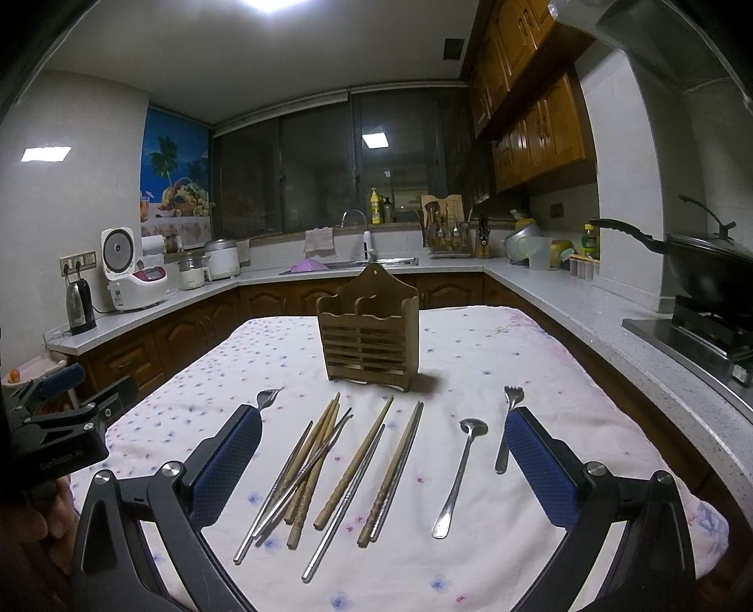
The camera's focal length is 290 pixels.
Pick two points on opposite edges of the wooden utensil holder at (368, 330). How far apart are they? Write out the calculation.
Actual span ≈ 19.4 cm
Edge pixels: (367, 262), (367, 383)
Span in pixels = 383 - 262 = 121 px
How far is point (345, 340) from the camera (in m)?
0.443
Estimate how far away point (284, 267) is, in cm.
210.0
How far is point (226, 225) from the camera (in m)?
2.213
